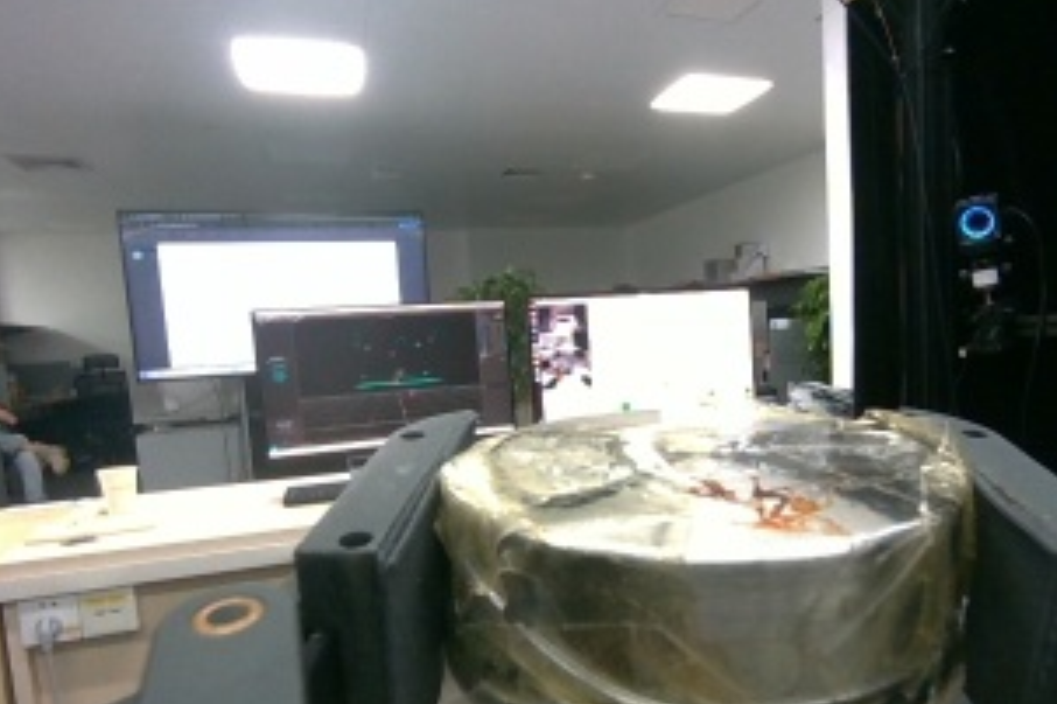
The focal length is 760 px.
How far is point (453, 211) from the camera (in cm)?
599.8
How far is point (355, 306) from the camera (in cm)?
174.8
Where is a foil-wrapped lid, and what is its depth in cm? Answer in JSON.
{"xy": [712, 558], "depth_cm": 6.7}
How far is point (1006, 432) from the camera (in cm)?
124.0
